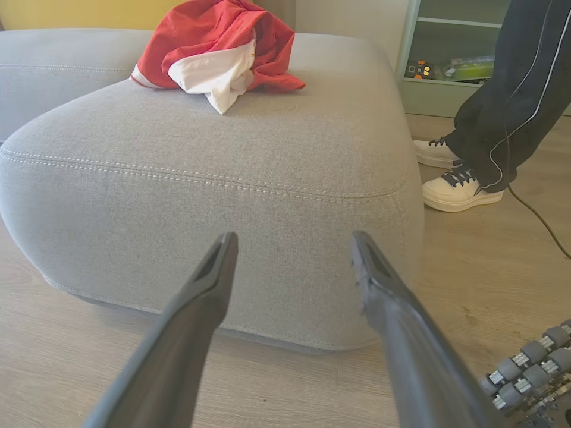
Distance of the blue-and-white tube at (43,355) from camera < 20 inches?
can't see any blue-and-white tube

